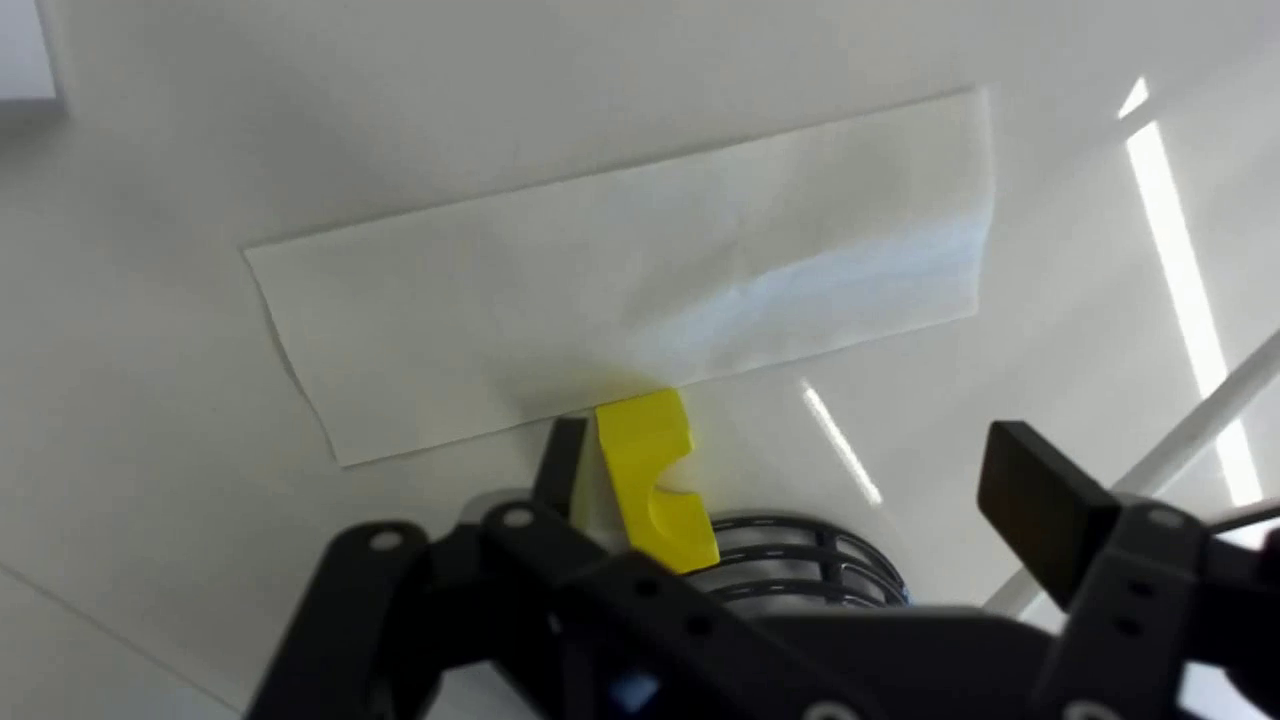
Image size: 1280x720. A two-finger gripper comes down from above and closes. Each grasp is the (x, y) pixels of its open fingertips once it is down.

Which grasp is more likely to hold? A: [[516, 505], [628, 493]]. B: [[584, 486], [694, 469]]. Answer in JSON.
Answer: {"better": "B", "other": "finger_hits_object"}

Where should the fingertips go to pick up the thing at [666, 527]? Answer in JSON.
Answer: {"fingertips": [[585, 488], [683, 465]]}

